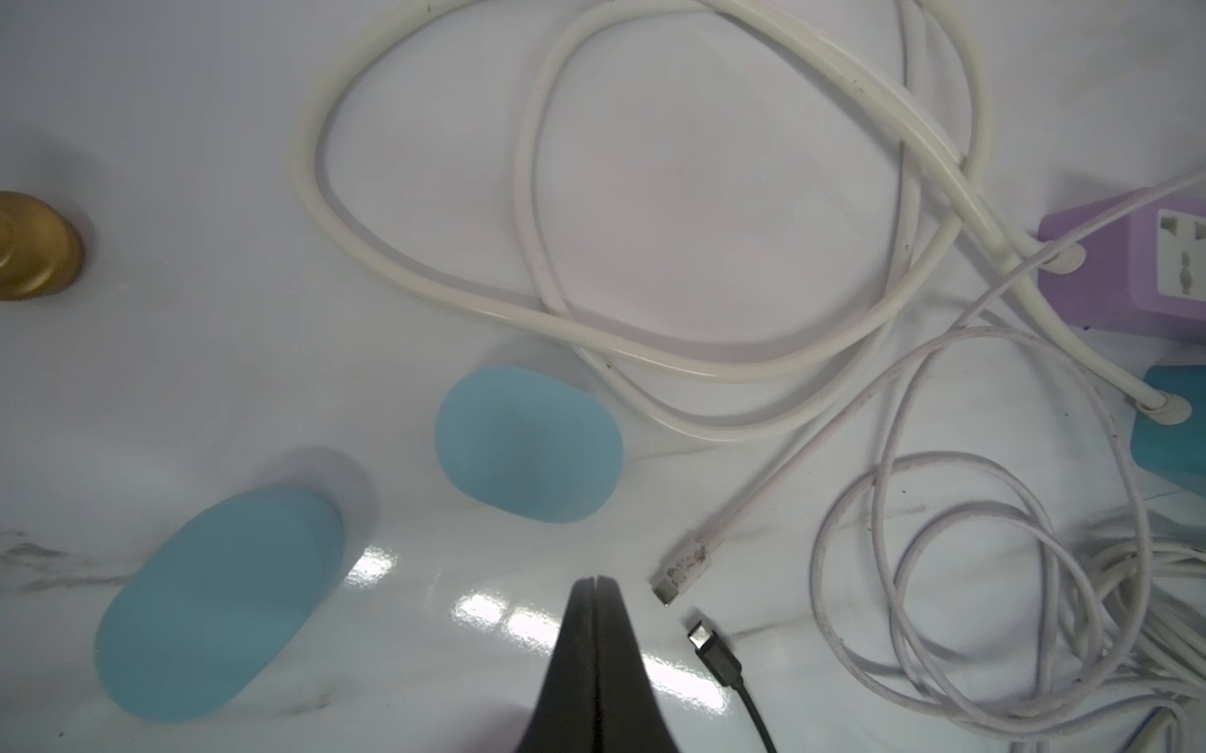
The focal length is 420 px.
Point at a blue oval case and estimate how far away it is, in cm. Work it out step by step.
Pixel: (211, 607)
Endpoints: (162, 546), (276, 653)
Span in the image = √((276 - 162)² + (653 - 546)²) = 156 px
Physical span ≈ 3.9 cm
Distance = focal length × physical span / span in the image = 420 × 3.9 / 156 = 10.5 cm
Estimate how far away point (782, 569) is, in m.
0.164
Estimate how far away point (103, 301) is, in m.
0.128
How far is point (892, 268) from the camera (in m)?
0.175
